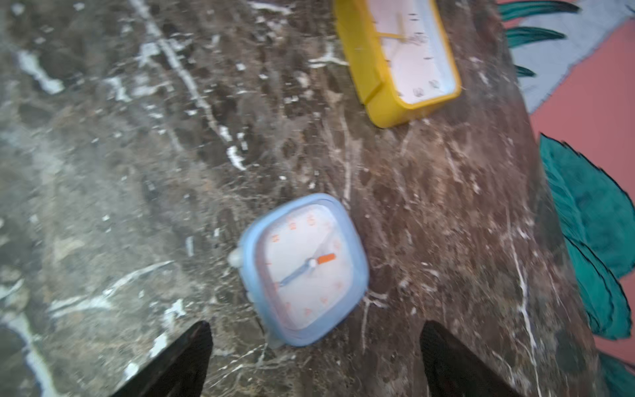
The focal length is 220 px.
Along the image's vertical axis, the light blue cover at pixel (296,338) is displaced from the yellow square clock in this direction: down.
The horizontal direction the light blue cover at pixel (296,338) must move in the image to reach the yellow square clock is right.
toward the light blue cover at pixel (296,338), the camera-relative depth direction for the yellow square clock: closer
